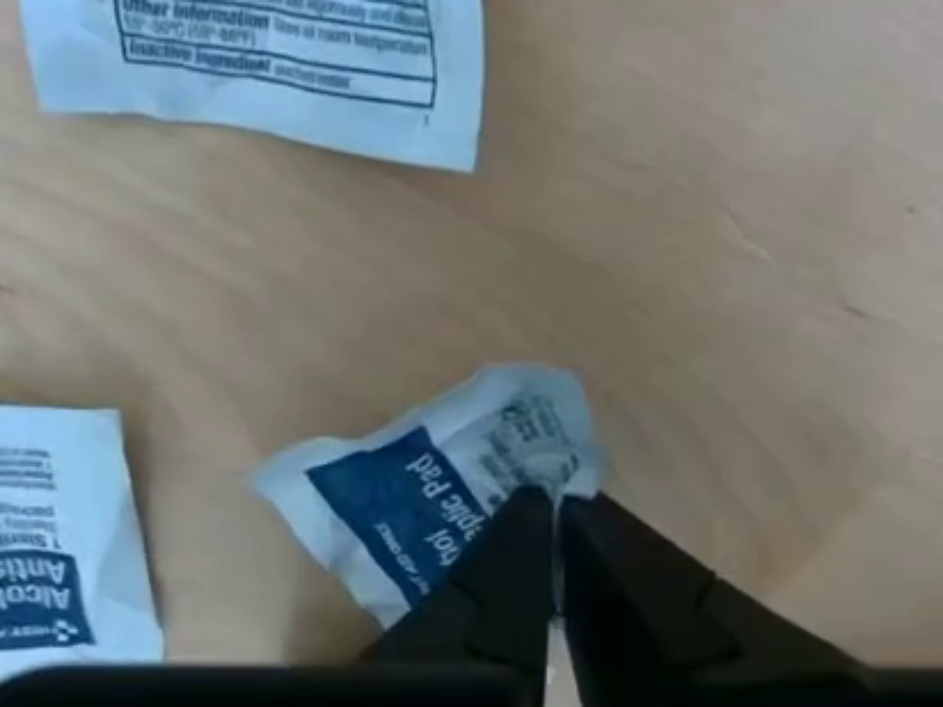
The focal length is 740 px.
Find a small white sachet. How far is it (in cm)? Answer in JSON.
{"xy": [390, 497], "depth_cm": 10.5}
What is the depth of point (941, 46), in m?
0.086
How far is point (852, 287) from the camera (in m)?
0.099
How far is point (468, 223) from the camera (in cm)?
9.2
